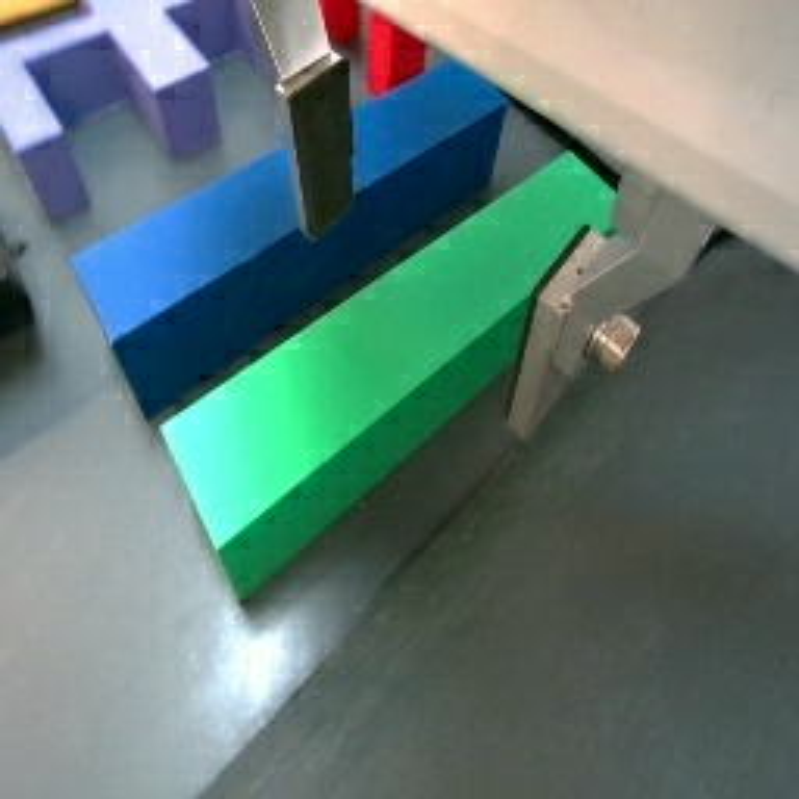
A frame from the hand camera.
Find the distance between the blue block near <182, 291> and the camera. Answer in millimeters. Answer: Close to 173 millimeters.
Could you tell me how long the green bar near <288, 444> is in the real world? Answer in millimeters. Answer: I'd put the green bar near <288, 444> at 197 millimeters.
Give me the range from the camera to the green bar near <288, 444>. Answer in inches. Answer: 6.0 inches.
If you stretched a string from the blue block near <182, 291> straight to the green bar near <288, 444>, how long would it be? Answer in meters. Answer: I'd say 0.062 meters.
